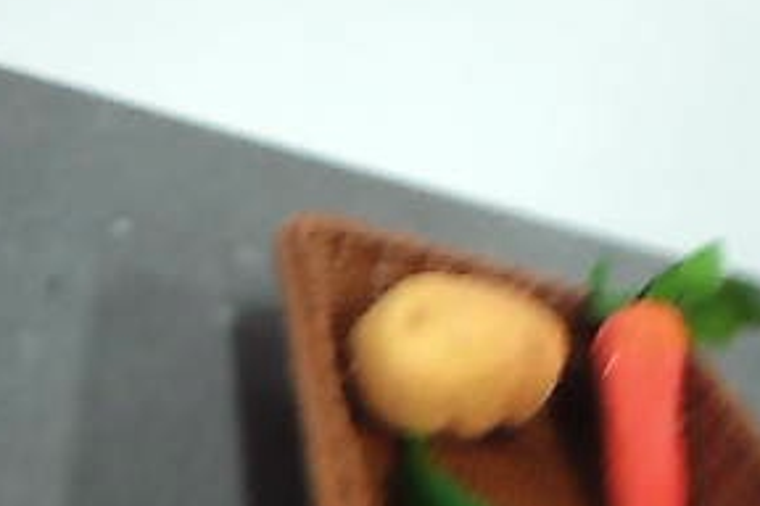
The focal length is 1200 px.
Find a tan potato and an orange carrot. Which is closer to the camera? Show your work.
Tan potato: at (460, 354), depth ≈ 44.3 cm
Orange carrot: at (642, 346), depth ≈ 48.9 cm
Depths: 44.3 < 48.9
Answer: tan potato
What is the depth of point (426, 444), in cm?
45.6
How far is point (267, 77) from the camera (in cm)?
74.5
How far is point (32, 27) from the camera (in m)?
0.699
